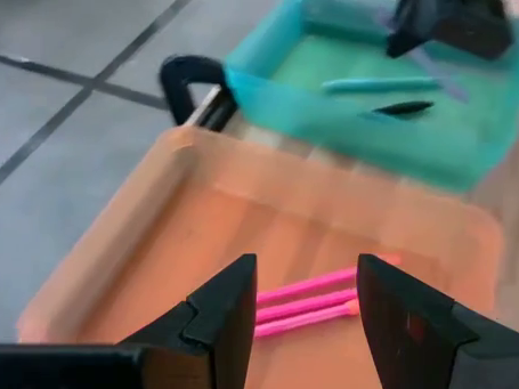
[request] To center the gripper on the orange bin at (197, 217), go left or right?
[reply] Left.
[request] Would the hand remain short of the orange bin at (197, 217) following a 10 cm forward move along its axis? (yes/no)
[reply] Yes.
